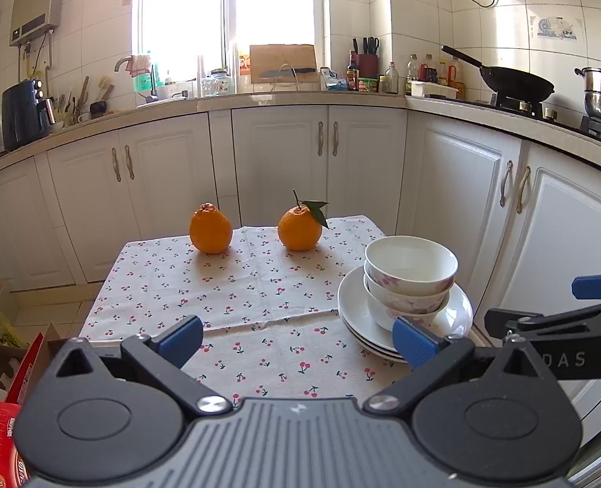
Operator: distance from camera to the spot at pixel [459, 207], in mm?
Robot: 942 millimeters
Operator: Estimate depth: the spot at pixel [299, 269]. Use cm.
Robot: 49.9 centimeters
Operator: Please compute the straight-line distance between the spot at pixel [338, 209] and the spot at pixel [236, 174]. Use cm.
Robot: 47.9 centimeters
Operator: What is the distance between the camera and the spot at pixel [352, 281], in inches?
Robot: 15.6 inches
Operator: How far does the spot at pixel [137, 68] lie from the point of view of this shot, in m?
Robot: 1.040 meters
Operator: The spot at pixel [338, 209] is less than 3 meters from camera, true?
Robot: yes
